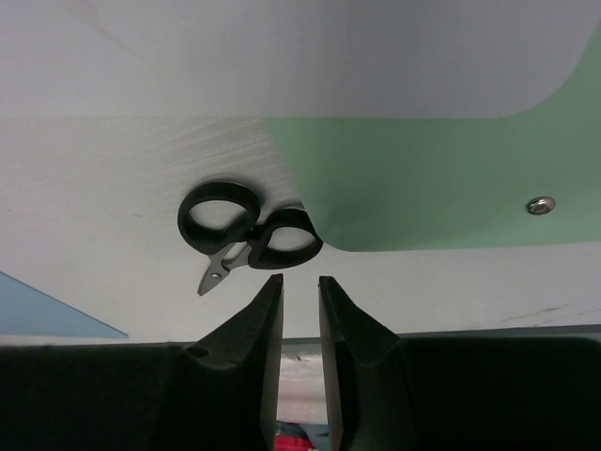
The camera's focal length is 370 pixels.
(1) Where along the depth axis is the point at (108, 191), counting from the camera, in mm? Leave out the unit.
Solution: 141
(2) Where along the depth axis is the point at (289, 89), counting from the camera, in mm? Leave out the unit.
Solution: 93
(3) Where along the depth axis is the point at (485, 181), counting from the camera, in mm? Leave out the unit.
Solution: 111
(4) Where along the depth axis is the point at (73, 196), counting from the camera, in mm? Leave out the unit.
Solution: 146
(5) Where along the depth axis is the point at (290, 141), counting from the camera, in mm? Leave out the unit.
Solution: 108
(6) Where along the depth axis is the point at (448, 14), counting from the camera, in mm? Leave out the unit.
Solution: 73
